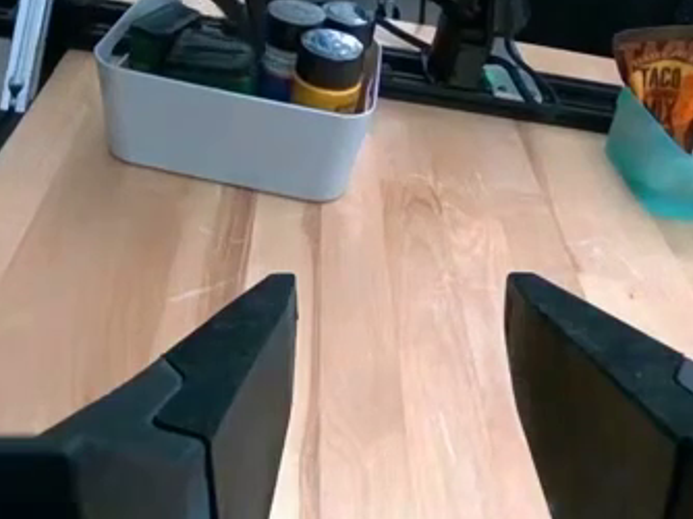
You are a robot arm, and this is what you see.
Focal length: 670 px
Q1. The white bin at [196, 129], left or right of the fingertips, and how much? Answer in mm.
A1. 108 millimetres to the left

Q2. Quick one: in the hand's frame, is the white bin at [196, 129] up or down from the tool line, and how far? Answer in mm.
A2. 72 millimetres down

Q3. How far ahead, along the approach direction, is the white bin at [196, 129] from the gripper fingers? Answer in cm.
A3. 34.5 centimetres

